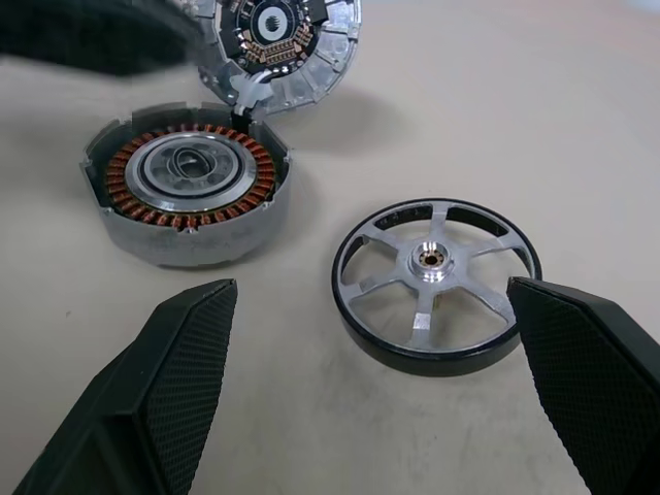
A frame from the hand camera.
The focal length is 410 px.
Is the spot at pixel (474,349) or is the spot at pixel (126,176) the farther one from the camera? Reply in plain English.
When the spot at pixel (474,349) and the spot at pixel (126,176) are compared by camera distance, the farther is the spot at pixel (126,176).
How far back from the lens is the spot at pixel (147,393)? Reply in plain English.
In camera coordinates, the spot at pixel (147,393) has a depth of 5.9 cm.
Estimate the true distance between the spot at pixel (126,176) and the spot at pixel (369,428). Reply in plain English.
The actual distance between the spot at pixel (126,176) and the spot at pixel (369,428) is close to 14.7 cm.
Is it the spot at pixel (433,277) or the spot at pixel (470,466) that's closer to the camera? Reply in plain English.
Looking at the spot at pixel (433,277) and the spot at pixel (470,466), the camera sits closer to the spot at pixel (470,466).
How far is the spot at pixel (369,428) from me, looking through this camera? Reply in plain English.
The z-distance from the camera to the spot at pixel (369,428) is 14.3 cm.
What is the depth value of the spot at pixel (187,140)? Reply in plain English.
Measured from the camera, the spot at pixel (187,140) is 20.0 cm away.
